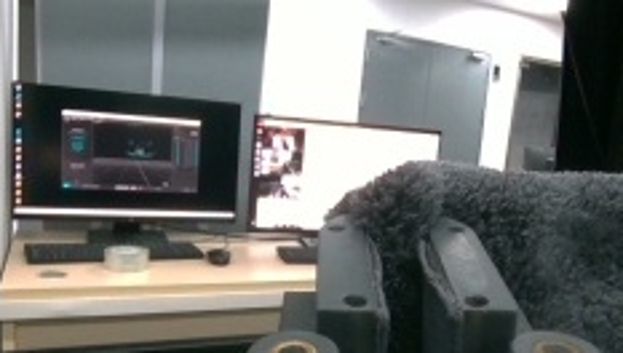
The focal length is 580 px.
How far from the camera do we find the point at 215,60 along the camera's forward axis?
1.93 m

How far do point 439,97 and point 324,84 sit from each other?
1.27m

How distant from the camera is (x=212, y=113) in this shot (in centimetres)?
172.3

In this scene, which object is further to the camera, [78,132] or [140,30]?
[140,30]

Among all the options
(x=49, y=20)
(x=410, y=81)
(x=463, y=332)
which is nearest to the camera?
(x=463, y=332)

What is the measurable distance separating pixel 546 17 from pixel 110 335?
212.39 inches

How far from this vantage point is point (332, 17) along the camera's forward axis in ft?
14.89

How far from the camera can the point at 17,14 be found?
1.76 meters

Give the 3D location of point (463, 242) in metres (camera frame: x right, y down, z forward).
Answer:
(0.026, 0.011, 0.099)

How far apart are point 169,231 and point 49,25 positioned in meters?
0.69

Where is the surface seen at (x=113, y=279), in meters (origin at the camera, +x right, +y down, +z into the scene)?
(-0.441, 0.231, 1.295)

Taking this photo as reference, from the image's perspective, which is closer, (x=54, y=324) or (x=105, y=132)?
(x=54, y=324)

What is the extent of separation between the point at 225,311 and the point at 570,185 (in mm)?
1262

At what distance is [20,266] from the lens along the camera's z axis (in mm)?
1336

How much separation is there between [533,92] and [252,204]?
472.3 centimetres

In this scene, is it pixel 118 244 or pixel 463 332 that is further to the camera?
pixel 118 244

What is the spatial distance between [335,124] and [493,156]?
13.698 ft

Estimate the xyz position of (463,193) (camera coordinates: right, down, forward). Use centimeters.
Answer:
(3.4, 0.4, 12.8)

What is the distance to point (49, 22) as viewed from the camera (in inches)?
68.74

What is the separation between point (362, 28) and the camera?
15.248 feet

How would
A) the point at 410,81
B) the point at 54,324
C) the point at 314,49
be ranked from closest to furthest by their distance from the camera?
the point at 54,324 → the point at 314,49 → the point at 410,81

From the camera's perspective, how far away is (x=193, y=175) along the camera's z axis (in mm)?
1712

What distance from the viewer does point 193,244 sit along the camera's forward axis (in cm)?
165.4
